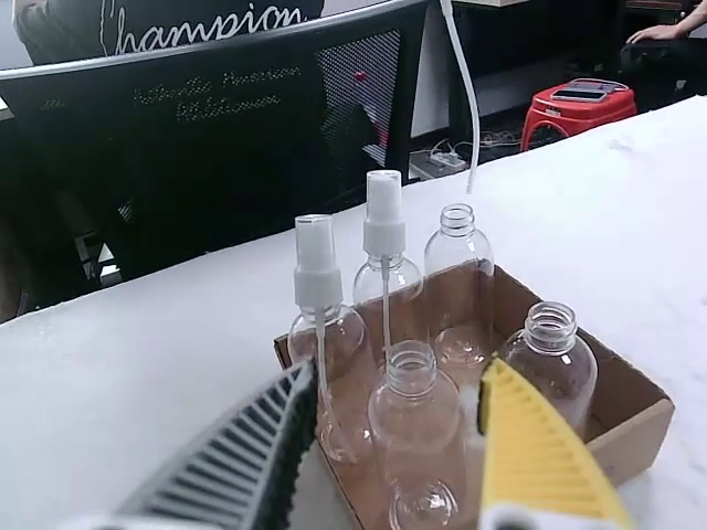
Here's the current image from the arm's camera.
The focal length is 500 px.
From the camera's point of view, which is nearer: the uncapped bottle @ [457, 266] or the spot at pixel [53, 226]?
uncapped bottle @ [457, 266]
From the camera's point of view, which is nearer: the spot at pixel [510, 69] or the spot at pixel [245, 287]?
spot at pixel [245, 287]
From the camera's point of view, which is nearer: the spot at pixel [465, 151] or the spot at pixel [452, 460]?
spot at pixel [452, 460]
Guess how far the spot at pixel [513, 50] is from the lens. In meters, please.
2.44
